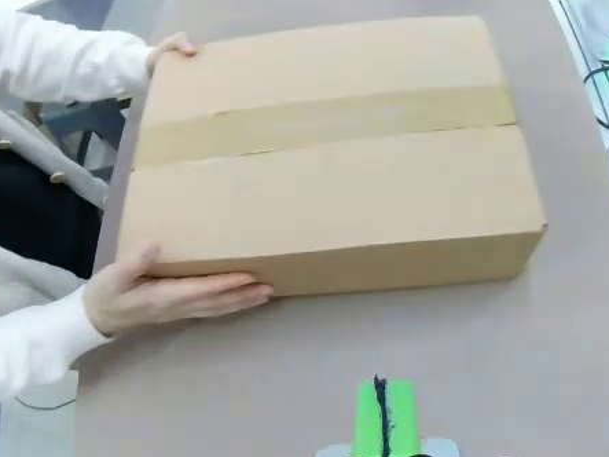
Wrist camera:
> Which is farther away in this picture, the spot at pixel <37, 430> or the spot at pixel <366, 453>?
spot at pixel <37, 430>
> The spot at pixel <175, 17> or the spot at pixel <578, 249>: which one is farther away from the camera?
spot at pixel <175, 17>
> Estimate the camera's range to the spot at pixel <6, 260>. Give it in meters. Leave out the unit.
0.508
